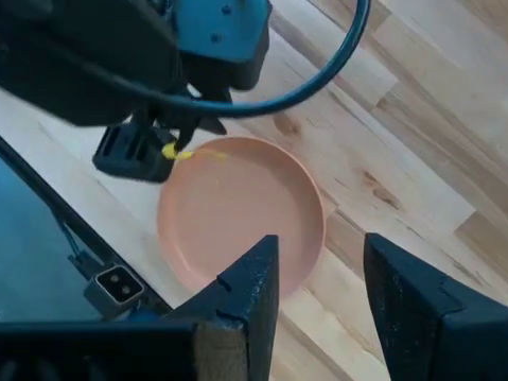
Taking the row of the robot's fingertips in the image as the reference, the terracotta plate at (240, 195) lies above it.
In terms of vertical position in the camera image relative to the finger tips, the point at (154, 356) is further down.
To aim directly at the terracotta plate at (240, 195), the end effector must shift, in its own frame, down.
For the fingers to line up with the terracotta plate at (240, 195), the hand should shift 7 cm left.
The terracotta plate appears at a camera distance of 38 cm.
